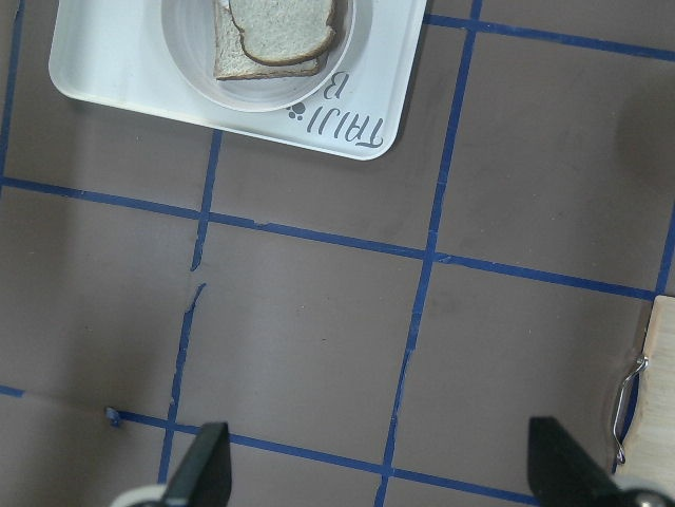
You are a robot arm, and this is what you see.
Operator: Shift needed to aim at the bread seen at [285, 32], excluding any forward motion in cm? Just the number. Use signs: + is left and down.
Robot: [7, -23]
Operator: What's the remaining forward stroke to the bread seen at [285, 32] in cm? Just the number.
Robot: 34
